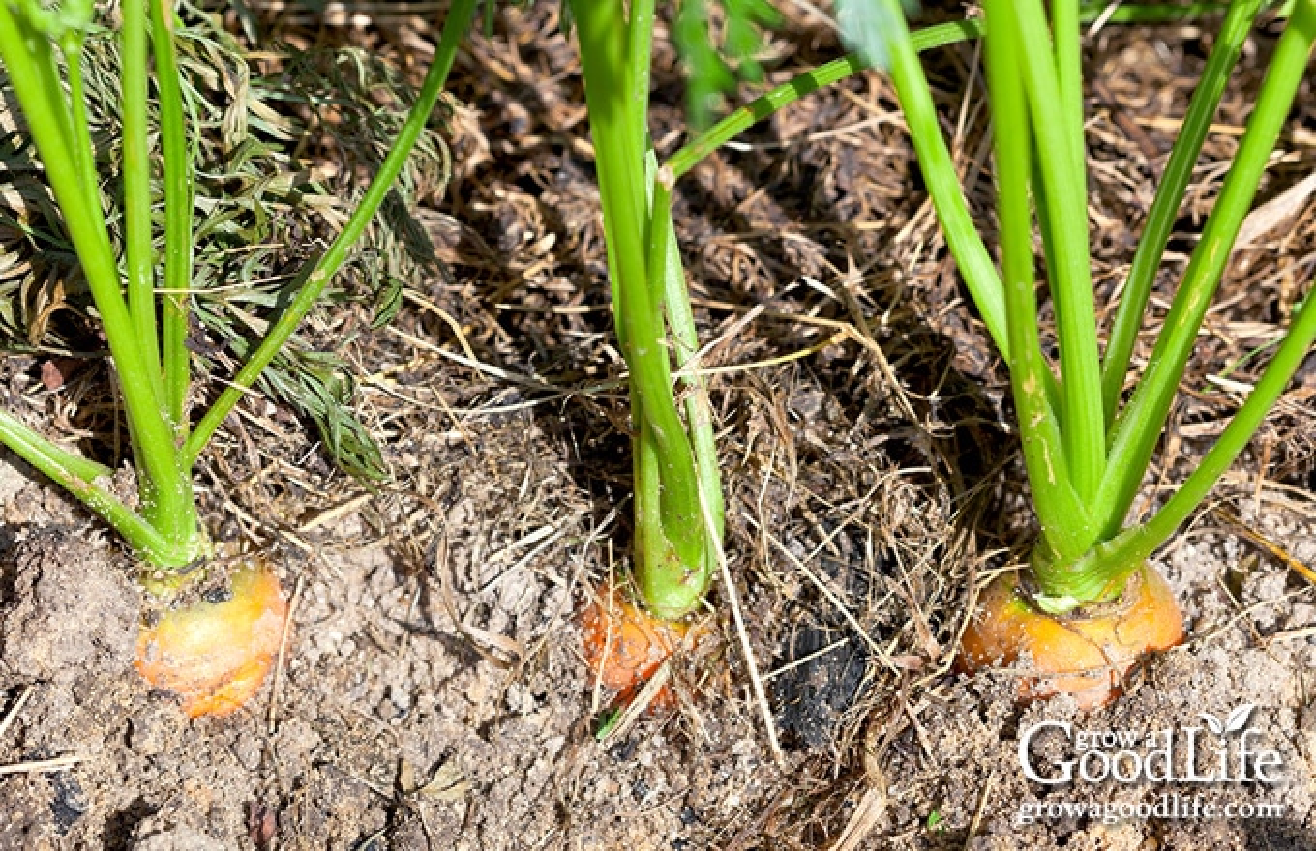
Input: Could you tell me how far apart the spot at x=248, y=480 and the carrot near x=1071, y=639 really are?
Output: 0.144 meters.
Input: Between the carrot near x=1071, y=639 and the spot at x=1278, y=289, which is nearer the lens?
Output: The carrot near x=1071, y=639.
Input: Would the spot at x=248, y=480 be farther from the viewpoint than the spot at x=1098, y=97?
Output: No.
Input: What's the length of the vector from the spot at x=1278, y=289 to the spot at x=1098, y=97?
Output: 0.060 meters.
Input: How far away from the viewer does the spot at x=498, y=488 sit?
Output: 0.379 meters.
